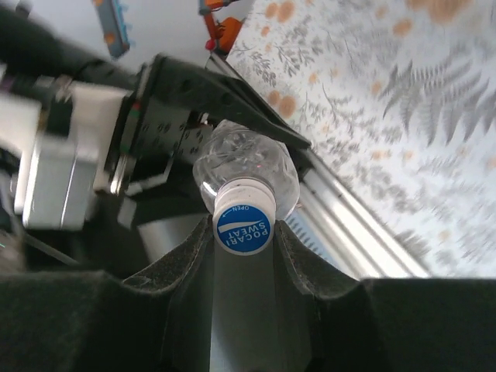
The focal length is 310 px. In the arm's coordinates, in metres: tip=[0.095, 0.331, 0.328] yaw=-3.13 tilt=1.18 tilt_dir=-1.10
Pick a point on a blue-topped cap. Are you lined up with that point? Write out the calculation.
Blue-topped cap: at (242, 225)
Going straight down, the gripper lands at: (440, 220)
Gap right in the image ≈ 0.011 m, after correcting for the viewing angle (in raw pixels, the point is left of the landing spot)
Gap up in the image ≈ 0.000 m
Image right, in the arm's axes = (cos(yaw), sin(yaw)) = (cos(-3.13), sin(-3.13)) = (-1.000, -0.012)
Image up, in the arm's axes = (-sin(yaw), cos(yaw)) = (0.012, -1.000)
Move = gap right × image right + gap up × image up = 0.011 × (-1.000, -0.012) + 0.000 × (0.012, -1.000) = (-0.011, 0.000) m
New position = tip + move = (0.095, 0.331) + (-0.011, 0.000) = (0.084, 0.331) m
Distance to move = √((-0.011)² + 0.000²) = 0.011 m
Lined up (within 0.02 m)? 0.011 < 0.02, so yes
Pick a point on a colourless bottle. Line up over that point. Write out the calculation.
Colourless bottle: at (246, 163)
Going straight down, the gripper lands at: (440, 220)
Gap right in the image ≈ -0.021 m
Gap up in the image ≈ 0.035 m
Image right, in the arm's axes = (cos(yaw), sin(yaw)) = (cos(-3.13), sin(-3.13)) = (-1.000, -0.012)
Image up, in the arm's axes = (-sin(yaw), cos(yaw)) = (0.012, -1.000)
Move = gap right × image right + gap up × image up = -0.021 × (-1.000, -0.012) + 0.035 × (0.012, -1.000) = (0.021, -0.035) m
New position = tip + move = (0.095, 0.331) + (0.021, -0.035) = (0.116, 0.296) m
Distance to move = √(0.021² + (-0.035)²) = 0.041 m
Lined up to begin with (within 0.02 m)? 0.041 ≥ 0.02, so no
